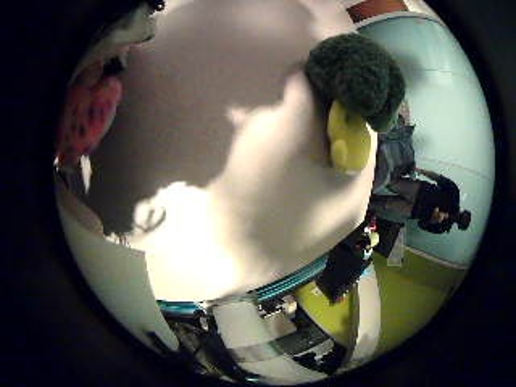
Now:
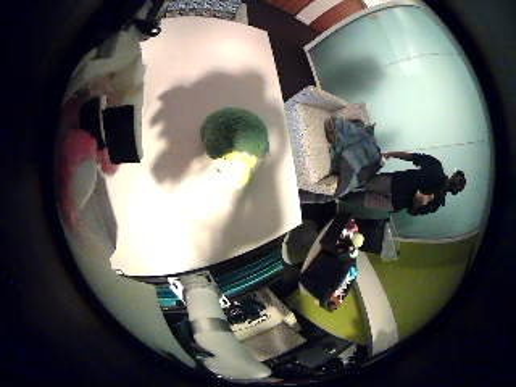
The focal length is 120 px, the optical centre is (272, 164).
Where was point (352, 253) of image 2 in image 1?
[367, 252]
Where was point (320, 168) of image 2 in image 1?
hidden
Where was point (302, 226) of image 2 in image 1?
hidden
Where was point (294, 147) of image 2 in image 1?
hidden
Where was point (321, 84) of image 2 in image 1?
hidden
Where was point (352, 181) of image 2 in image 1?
[386, 179]
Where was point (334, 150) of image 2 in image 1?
hidden
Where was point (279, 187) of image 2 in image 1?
[365, 177]
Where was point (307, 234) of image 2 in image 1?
hidden
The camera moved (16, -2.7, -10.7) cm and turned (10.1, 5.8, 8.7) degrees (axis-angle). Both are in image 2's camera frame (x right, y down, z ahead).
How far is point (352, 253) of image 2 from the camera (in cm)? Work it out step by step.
Match in image 1: (367, 252)
Lens distortion: too large to triangulate
Estimated depth: about 71.7 cm
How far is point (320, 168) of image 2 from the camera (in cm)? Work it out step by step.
Match in image 1: hidden, so can't triangulate
Estimated depth: about 94.8 cm
